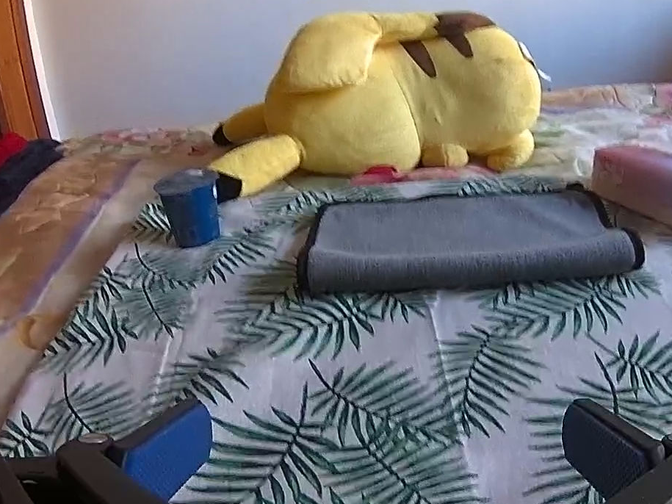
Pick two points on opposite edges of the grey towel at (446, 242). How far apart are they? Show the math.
True size ≈ 27.5 cm
Opposite edges: (301, 252), (627, 231)
Apparent size = √((627 − 301)² + (252 − 231)²) = 327 px
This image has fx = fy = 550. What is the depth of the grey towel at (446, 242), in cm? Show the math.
Distance from the camera = focal length × true size / apparent size = 550 × 27.5 / 327 = 46.3 cm
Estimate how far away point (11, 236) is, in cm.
54.8
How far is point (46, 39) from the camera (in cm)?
146.8
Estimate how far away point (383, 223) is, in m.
0.524
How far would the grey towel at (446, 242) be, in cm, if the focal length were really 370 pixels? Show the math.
Distance from the camera = focal length × true size / apparent size = 370 × 27.5 / 327 = 31.1 cm
